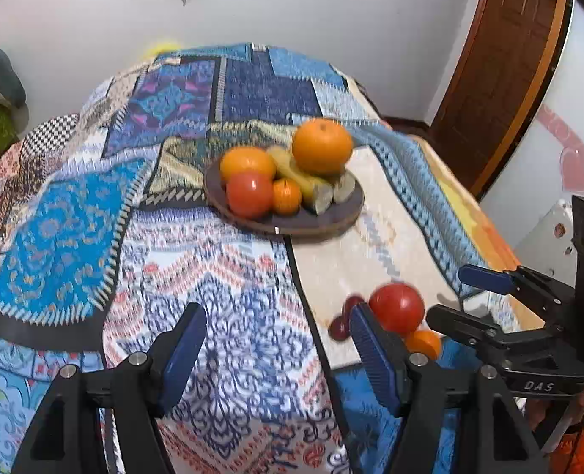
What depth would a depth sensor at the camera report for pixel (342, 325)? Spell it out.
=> Eight inches.
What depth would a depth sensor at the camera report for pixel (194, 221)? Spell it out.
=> Ten inches.
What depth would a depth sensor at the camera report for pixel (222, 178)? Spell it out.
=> Eleven inches.
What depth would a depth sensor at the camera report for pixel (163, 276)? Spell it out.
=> Eight inches.
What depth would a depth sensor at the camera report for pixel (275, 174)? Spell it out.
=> Eleven inches.
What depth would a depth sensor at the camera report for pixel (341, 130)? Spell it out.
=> Eleven inches.
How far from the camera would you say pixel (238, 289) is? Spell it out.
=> Eight inches.
